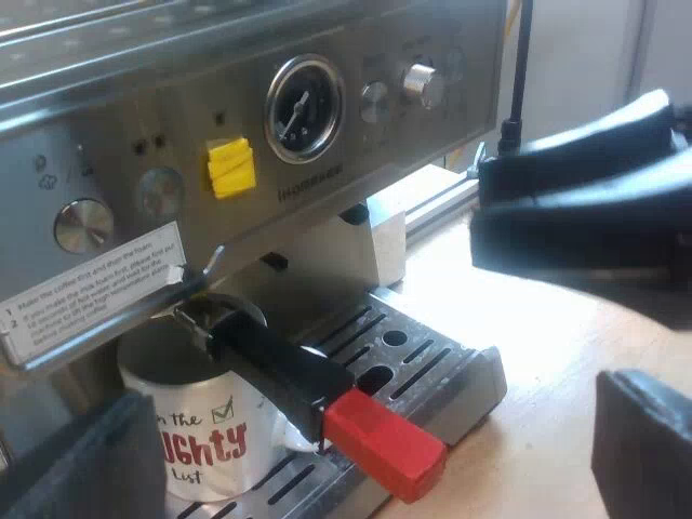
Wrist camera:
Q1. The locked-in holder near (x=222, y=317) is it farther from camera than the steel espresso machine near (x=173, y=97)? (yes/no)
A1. Yes

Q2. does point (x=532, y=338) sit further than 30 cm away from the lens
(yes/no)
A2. Yes

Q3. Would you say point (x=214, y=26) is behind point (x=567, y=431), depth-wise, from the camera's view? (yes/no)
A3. No

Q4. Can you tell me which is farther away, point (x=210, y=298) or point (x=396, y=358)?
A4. Point (x=396, y=358) is the more distant one.

